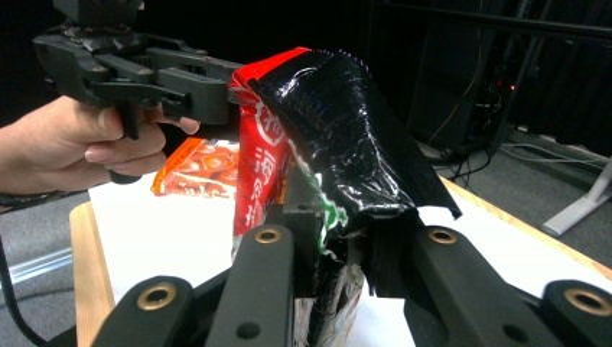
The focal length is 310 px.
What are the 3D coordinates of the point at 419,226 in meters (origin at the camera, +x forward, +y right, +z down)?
(0.078, 0.028, 0.013)

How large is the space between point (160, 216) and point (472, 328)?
1.646ft

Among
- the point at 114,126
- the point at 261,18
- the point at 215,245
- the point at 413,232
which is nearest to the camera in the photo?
the point at 413,232

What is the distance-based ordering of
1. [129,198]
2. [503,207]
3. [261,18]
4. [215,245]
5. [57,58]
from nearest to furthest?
[57,58], [215,245], [129,198], [261,18], [503,207]

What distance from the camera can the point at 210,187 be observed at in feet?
1.712

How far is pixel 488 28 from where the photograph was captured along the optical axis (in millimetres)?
1034

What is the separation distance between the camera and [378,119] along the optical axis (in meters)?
0.097

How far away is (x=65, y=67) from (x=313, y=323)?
0.192 metres

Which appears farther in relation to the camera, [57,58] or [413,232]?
[57,58]

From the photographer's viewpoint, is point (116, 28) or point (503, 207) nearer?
point (116, 28)

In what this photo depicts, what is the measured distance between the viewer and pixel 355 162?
0.084 m

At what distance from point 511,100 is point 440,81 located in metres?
0.326

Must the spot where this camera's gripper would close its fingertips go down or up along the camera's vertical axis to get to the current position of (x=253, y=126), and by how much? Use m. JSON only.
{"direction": "up", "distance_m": 0.027}

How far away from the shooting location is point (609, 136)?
1.685 metres

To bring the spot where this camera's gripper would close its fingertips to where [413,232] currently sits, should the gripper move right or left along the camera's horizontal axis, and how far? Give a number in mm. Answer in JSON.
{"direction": "right", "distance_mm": 18}

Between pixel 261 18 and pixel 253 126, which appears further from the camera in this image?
pixel 261 18

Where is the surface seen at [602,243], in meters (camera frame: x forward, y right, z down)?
(1.253, 1.193, 0.284)

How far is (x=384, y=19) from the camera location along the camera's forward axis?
1.483m

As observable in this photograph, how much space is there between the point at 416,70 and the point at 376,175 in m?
1.615

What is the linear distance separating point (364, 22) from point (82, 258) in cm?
147.3

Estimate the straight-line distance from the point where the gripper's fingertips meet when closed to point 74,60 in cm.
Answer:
16.7

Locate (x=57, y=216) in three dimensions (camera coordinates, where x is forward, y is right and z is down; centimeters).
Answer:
(141.0, -112.4, 19.6)

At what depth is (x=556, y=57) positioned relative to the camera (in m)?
1.733

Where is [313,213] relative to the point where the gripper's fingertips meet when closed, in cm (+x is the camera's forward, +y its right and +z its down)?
(-3.4, -0.7, 0.4)

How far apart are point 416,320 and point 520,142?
2238 mm

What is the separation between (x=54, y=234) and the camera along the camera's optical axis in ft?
4.330

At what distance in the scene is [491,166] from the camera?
1718 millimetres
